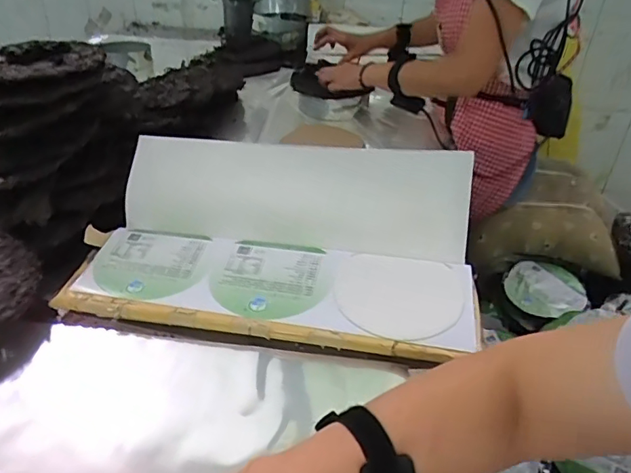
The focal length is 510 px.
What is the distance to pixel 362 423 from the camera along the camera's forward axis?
1.145ft

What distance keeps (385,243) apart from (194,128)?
55.9cm

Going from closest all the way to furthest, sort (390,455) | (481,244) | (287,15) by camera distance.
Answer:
(390,455) → (481,244) → (287,15)

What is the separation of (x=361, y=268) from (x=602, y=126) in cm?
176.2

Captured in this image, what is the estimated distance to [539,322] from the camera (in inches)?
41.64

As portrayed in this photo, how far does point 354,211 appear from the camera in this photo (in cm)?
75.9

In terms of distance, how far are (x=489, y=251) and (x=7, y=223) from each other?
0.971m

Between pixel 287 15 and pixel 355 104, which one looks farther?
pixel 287 15

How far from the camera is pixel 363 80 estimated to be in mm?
1147

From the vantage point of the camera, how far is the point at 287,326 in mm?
585

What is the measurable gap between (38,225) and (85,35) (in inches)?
87.88

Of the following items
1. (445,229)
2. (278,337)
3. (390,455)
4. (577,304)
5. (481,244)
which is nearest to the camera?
(390,455)

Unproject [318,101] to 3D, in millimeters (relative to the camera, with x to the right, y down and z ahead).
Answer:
(6, -328, 1238)

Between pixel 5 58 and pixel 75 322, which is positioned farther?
pixel 5 58

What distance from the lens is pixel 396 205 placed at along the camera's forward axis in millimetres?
743

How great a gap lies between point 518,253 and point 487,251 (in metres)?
0.066

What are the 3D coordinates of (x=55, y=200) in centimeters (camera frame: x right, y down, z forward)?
(-37.5, -5.1, 71.3)

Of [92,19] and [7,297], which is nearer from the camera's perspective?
[7,297]

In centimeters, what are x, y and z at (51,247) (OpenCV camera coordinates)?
(-36.8, 1.5, 68.9)

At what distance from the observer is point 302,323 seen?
0.583 m

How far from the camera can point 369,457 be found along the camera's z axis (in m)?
0.333

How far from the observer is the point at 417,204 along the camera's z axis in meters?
0.741

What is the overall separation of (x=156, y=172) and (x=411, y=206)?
38.5 centimetres
